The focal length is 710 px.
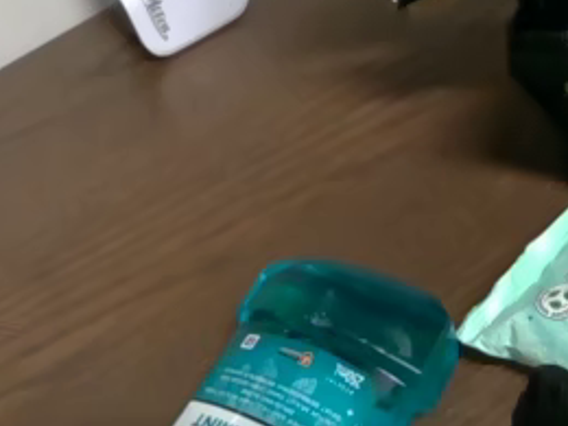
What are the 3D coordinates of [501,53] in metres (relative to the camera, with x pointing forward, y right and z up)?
(0.397, 0.114, 0.086)

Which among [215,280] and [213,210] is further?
[213,210]

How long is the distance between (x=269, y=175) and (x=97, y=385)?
139 mm

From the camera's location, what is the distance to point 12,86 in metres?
0.538

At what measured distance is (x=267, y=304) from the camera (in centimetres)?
27.0

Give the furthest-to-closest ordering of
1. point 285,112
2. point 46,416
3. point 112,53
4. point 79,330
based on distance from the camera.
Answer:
1. point 112,53
2. point 285,112
3. point 79,330
4. point 46,416

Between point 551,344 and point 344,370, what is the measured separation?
0.211 ft

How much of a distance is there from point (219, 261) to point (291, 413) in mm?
118

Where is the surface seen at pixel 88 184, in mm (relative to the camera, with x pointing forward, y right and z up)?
(410, -117, 17)

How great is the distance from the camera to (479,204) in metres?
0.322

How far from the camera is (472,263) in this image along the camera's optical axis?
0.301 meters

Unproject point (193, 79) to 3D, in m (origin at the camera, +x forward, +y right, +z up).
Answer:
(0.466, -0.062, 0.089)

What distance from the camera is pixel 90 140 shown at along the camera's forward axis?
17.48 inches

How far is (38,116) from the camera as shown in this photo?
48.9cm

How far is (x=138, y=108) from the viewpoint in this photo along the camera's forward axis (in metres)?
0.458

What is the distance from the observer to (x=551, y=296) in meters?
0.251

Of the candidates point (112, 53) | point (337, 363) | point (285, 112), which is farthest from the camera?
point (112, 53)

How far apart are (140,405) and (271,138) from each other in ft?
0.553

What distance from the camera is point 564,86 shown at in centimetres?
26.5

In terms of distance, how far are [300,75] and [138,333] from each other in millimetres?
196

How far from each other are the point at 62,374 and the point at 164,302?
5.6cm

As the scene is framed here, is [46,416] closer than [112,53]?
Yes

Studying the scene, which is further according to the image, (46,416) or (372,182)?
(372,182)
